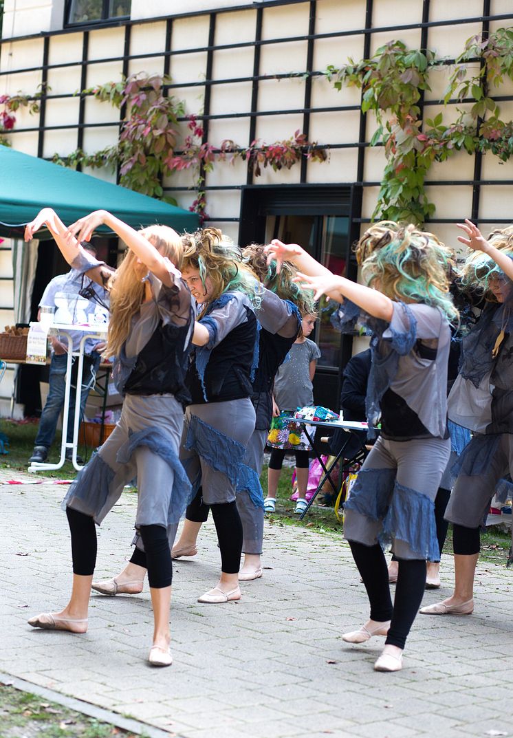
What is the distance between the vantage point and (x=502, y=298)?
5.29 meters

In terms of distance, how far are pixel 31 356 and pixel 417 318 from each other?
608 centimetres

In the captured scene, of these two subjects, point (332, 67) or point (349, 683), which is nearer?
point (349, 683)

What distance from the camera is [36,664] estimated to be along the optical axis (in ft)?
13.7

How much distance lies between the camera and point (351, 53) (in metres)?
11.2

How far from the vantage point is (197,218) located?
12.2 meters

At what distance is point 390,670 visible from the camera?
14.3ft

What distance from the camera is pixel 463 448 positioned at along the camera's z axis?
19.2ft

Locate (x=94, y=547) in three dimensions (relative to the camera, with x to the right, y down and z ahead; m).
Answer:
(-0.69, 0.76, 4.61)

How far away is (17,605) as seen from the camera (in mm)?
5086

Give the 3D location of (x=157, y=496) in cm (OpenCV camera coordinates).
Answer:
(-40, 52, 437)

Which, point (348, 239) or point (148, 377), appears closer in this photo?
point (148, 377)

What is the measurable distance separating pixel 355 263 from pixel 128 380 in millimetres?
6805

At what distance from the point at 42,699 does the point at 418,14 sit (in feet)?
28.2

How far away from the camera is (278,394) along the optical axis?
29.1 feet

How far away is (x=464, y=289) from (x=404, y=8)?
6134mm

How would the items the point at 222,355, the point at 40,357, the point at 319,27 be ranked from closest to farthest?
1. the point at 222,355
2. the point at 40,357
3. the point at 319,27

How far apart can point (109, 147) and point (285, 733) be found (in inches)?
424

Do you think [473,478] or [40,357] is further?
[40,357]

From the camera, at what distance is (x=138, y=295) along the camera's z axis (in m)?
4.45

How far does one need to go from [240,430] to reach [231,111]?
24.9 feet

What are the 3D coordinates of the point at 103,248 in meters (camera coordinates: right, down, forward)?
(-1.94, -1.53, 13.68)

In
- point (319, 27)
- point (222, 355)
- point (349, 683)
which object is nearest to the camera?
point (349, 683)
